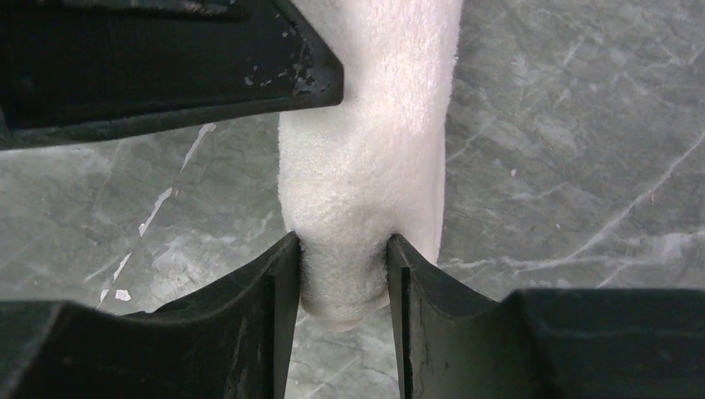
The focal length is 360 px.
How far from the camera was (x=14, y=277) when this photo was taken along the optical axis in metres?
0.20

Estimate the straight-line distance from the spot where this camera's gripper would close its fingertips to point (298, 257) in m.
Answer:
0.03

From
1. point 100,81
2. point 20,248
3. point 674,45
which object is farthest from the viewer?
point 20,248

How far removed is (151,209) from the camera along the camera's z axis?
19.1 centimetres

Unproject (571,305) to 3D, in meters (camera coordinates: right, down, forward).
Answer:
(0.020, 0.010, 0.033)

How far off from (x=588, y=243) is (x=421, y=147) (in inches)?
4.34

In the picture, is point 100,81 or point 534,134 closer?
point 100,81

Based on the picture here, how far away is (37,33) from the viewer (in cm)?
6.5

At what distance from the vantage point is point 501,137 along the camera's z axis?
18.1 centimetres

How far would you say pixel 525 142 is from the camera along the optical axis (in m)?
0.18

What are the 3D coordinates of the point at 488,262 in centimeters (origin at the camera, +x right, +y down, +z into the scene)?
(6.5, 3.3, 18.2)

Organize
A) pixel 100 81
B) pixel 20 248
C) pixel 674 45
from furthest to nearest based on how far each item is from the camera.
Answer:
pixel 20 248
pixel 674 45
pixel 100 81

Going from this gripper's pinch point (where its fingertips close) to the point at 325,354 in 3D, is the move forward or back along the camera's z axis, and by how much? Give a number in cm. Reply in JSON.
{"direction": "forward", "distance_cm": 3.7}

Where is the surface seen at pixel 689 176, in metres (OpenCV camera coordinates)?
(0.163, -0.010, 0.176)

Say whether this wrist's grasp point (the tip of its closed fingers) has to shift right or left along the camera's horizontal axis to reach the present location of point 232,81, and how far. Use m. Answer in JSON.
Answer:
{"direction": "left", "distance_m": 0.026}

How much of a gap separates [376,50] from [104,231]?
17.5 cm

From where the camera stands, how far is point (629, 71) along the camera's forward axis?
0.18m

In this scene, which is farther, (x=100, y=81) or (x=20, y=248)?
(x=20, y=248)

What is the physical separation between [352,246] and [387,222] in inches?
0.61

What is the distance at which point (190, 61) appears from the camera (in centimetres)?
8.3

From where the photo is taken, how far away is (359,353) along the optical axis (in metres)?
0.19

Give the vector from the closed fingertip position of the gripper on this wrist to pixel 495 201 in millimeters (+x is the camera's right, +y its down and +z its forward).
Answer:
(74, -17, 32)

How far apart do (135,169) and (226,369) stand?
167 mm

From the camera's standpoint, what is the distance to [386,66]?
0.12 meters

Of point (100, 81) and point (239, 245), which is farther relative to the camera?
point (239, 245)

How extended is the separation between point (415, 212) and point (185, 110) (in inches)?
3.49

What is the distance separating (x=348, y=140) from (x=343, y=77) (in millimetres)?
21
